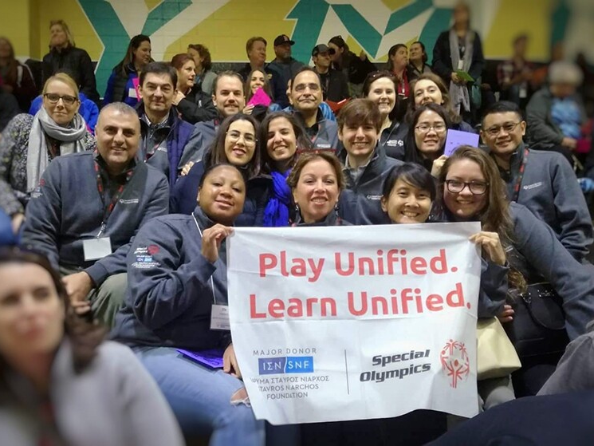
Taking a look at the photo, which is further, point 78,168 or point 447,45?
point 78,168

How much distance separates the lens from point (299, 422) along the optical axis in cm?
200

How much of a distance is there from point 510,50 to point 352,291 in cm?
136

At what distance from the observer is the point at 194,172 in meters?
2.95

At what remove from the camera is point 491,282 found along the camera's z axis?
228 cm

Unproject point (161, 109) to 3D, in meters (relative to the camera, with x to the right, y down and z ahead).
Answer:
(-0.73, -0.61, 3.33)

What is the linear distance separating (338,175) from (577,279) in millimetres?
1049

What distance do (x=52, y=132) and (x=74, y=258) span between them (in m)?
0.44

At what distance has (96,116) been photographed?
334cm

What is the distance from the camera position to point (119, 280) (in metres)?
2.13

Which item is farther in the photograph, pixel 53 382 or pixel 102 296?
pixel 102 296

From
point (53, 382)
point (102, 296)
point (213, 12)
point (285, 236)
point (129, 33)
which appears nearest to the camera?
point (53, 382)

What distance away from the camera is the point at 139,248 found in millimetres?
2102

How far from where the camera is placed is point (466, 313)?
7.23 ft

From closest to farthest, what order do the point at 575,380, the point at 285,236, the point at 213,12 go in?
the point at 575,380 → the point at 285,236 → the point at 213,12

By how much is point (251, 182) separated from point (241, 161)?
0.13 metres

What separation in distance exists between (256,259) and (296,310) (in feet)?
0.73

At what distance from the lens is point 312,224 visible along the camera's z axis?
7.77 ft

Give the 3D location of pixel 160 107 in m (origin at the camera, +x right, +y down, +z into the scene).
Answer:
(-0.74, -0.62, 3.32)

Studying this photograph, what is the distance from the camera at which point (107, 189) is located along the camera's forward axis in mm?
2190

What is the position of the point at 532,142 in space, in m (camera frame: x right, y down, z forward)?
(0.56, -0.19, 1.48)

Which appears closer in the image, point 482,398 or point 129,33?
point 482,398

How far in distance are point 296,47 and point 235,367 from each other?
290 cm
